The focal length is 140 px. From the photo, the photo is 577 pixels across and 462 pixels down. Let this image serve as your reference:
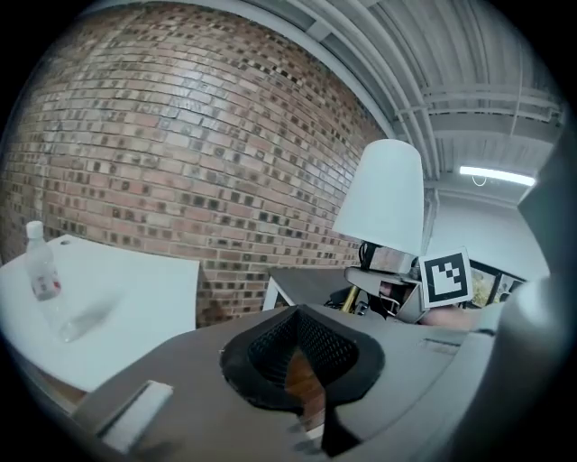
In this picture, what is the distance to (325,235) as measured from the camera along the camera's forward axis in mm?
1017

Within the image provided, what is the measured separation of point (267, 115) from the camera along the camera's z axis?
1.935ft

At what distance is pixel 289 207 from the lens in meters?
0.800

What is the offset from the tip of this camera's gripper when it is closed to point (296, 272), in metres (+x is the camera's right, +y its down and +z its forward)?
(0.021, 0.206, 0.763)

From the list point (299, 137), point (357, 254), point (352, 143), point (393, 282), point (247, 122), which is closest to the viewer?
point (393, 282)

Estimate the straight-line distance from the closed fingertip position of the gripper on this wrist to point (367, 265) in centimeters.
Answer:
16.8

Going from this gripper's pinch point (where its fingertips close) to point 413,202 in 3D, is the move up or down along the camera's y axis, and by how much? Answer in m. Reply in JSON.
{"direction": "up", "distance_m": 0.094}

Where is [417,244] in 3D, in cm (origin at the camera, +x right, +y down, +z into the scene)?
(16.6, 1.6, 14.1)

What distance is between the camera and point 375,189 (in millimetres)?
166

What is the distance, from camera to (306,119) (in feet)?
2.325

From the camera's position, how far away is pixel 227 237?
2.140 feet

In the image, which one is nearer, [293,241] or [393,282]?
[393,282]

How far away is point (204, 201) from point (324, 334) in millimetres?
676

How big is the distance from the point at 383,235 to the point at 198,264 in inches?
27.97

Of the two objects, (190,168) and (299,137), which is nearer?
(190,168)

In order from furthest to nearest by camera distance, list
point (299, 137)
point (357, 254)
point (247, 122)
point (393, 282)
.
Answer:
point (357, 254)
point (299, 137)
point (247, 122)
point (393, 282)

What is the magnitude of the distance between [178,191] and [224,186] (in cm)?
21.2

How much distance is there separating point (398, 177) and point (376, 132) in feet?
5.184

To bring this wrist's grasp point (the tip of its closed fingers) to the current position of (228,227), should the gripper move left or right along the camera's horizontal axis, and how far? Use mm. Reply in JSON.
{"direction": "left", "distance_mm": 326}

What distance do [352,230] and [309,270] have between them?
0.844 metres

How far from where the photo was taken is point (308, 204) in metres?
0.864

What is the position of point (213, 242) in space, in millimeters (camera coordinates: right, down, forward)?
(-390, 47, 618)

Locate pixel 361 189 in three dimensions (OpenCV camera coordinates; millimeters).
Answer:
(104, -65, 183)

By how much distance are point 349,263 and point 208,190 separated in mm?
1310

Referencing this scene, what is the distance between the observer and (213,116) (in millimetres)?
466

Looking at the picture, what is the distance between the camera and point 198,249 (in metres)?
0.586

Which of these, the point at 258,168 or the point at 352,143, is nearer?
the point at 258,168
